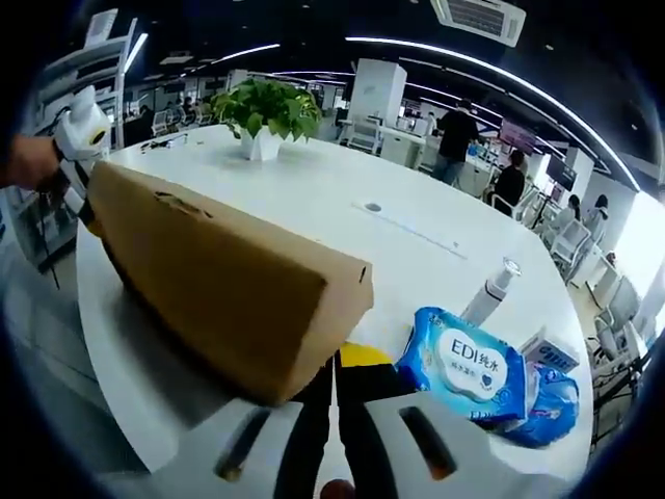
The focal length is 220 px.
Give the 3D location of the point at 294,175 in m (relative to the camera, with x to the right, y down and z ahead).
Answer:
(-0.112, -0.206, 0.612)

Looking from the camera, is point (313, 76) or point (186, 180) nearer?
point (186, 180)

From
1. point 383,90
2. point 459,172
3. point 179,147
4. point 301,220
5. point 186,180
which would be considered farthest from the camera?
point 383,90

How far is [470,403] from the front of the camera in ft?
0.451

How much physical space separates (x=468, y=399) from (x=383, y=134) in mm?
3252

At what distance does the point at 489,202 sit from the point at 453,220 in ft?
6.948

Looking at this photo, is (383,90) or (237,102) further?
(383,90)

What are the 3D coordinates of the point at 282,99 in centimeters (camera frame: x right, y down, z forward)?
(-15.5, -44.7, 54.8)

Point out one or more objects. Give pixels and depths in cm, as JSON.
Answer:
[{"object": "white spray bottle", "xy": [490, 293], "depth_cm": 20.1}, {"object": "potted plant", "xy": [265, 114], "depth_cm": 55.9}]

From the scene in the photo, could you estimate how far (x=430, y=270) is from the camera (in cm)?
35.0

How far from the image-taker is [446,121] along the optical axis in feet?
6.794

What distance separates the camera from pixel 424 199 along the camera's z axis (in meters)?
0.645

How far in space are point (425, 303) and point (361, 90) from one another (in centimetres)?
554.6

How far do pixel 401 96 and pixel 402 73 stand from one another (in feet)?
2.148

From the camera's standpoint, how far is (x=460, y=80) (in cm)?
343.7

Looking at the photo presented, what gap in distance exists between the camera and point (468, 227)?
53.8cm

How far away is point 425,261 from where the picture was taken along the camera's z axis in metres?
0.369

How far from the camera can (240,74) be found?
473.1 cm
